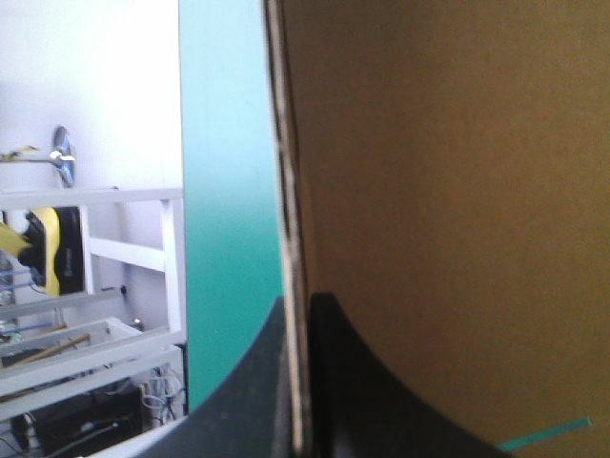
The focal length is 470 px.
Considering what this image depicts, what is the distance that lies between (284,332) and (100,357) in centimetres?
141.2

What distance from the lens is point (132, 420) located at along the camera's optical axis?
1.901 meters

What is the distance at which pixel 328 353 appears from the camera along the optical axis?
0.087m

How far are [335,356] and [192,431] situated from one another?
3.0cm

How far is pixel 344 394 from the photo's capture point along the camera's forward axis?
0.242 feet

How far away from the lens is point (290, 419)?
6.8cm

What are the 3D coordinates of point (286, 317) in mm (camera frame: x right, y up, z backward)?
(-3, -24, -101)

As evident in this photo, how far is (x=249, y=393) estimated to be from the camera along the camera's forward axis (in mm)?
75

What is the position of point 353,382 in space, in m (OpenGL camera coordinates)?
(0.009, -0.029, -0.077)

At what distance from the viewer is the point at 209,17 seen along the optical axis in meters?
0.448

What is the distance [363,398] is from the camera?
72 mm

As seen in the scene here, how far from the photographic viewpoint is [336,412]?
0.069 metres

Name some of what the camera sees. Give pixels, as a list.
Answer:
- box (448, 191)
